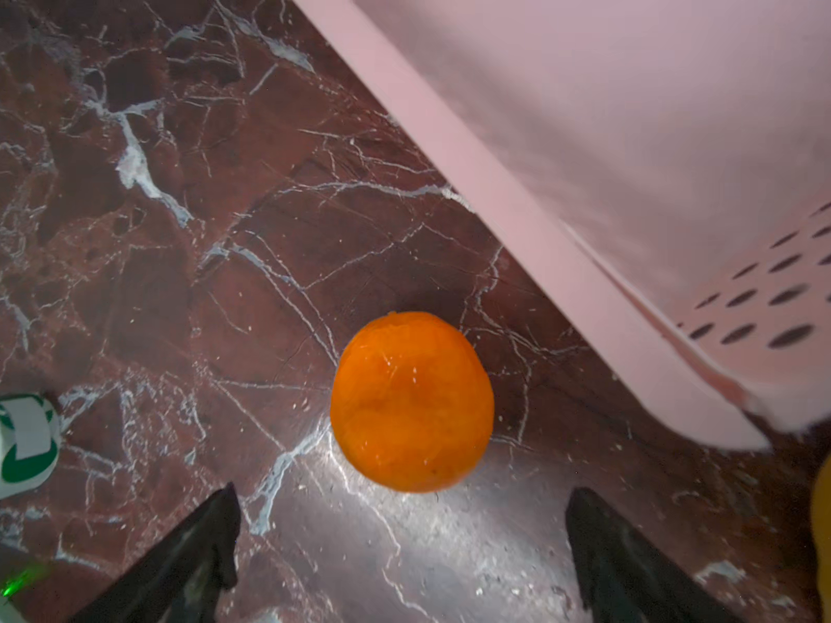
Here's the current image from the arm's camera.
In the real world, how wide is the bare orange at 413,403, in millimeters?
61
